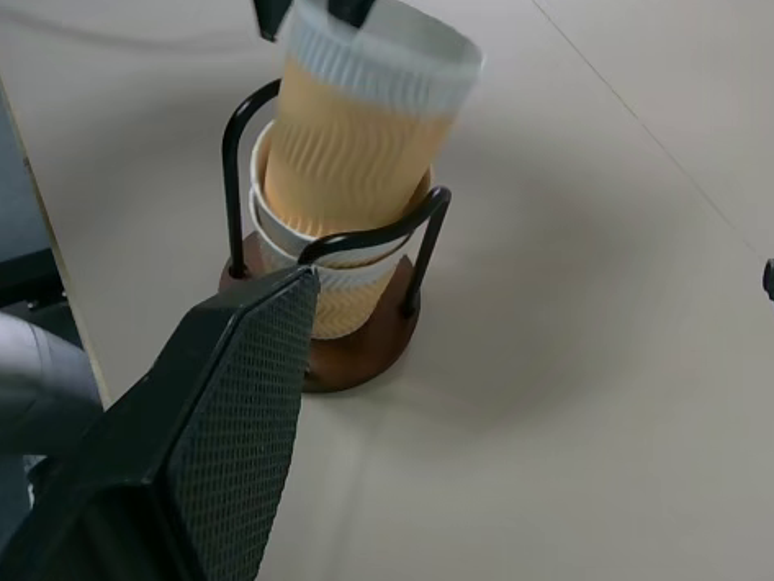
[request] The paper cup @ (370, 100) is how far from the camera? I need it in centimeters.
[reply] 21.1 cm.
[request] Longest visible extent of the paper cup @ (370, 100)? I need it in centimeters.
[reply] 8.5 cm.
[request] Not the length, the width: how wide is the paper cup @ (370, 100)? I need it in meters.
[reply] 0.061 m.
